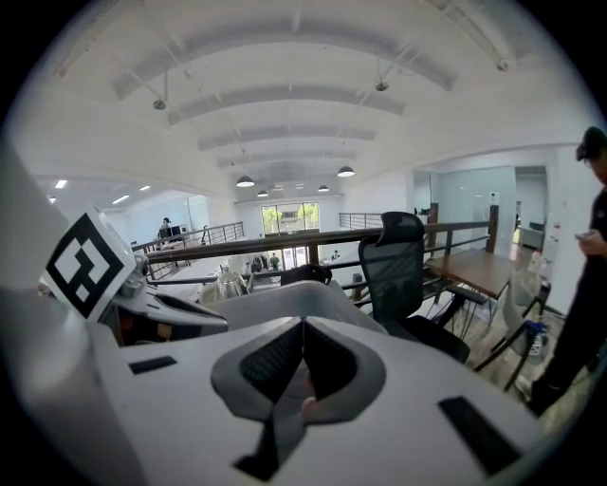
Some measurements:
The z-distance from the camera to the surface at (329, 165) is 5.514 m.
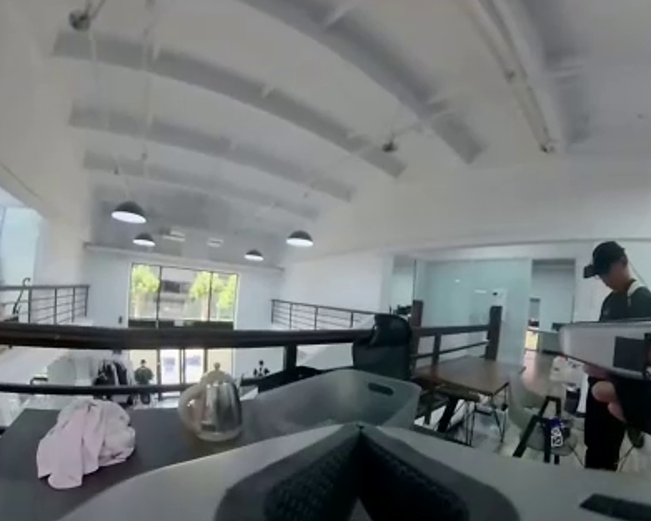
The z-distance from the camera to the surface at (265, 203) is 5.707 m.
